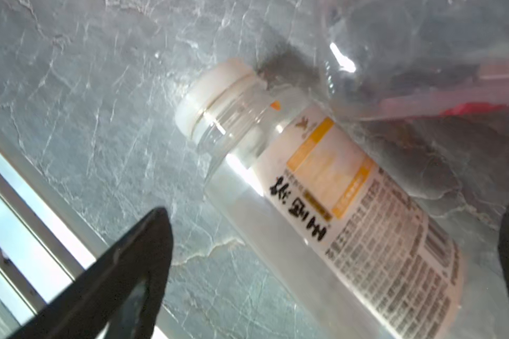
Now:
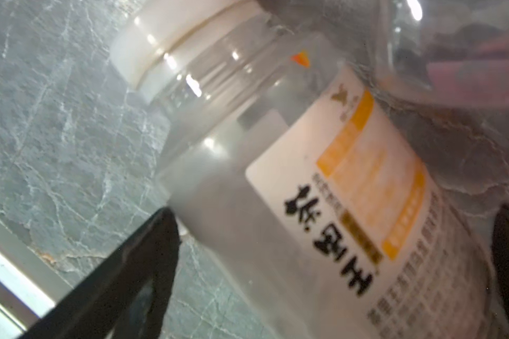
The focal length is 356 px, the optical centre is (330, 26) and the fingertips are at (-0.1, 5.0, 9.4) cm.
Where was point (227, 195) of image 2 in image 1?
[237, 190]
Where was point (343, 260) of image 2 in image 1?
[307, 219]
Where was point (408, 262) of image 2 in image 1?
[350, 220]
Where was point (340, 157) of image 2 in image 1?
[302, 158]
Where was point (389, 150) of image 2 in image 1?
[338, 154]
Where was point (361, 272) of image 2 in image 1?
[319, 226]
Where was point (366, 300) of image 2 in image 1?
[323, 243]
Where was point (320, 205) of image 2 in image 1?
[290, 187]
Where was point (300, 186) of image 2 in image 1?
[277, 177]
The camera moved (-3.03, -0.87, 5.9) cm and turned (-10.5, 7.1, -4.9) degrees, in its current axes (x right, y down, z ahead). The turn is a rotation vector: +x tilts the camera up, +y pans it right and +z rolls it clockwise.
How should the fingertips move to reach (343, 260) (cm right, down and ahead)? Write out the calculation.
Same point in image 1: (307, 219)
Lens distortion: small
Without the rotation = (307, 219) rotated by (10.5, -7.1, 4.9) degrees = (253, 140)
Shift in y = 140 − 260 = -120 px
Pixels from centre = 140 − 26 = 114 px
Depth = (focal length × move down − pixels from centre × move ahead) / shift = (356 × (-0.87) − 114 × 5.9) / (-120) = (-309.72 − 672.6) / (-120) = -982.32 / (-120) = 8.2 cm
Right of the camera ≈ 0.3 cm
Down from the camera ≈ 5.0 cm
From the fingertips = (right, down, depth) − fingertips = (0.3, 5.0, 8.2) − (-0.1, 5.0, 9.4) = (0.4, 0.0, -1.2) cm
Would closing now pinch that exact spot? yes
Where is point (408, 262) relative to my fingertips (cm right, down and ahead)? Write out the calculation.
Same point in image 1: (350, 220)
Lens distortion: small
Without the rotation = (350, 220) rotated by (10.5, -7.1, 4.9) degrees = (293, 142)
Shift in y = 142 − 262 = -120 px
Pixels from centre = 142 − 26 = 116 px
Depth = (focal length × move down − pixels from centre × move ahead) / shift = (356 × (-0.87) − 116 × 5.9) / (-120) = (-309.72 − 684.4) / (-120) = -994.12 / (-120) = 8.3 cm
Right of the camera ≈ 1.8 cm
Down from the camera ≈ 5.2 cm
From the fingertips = (right, down, depth) − fingertips = (1.8, 5.2, 8.3) − (-0.1, 5.0, 9.4) = (1.9, 0.2, -1.1) cm
Would closing now pinch that exact spot? yes
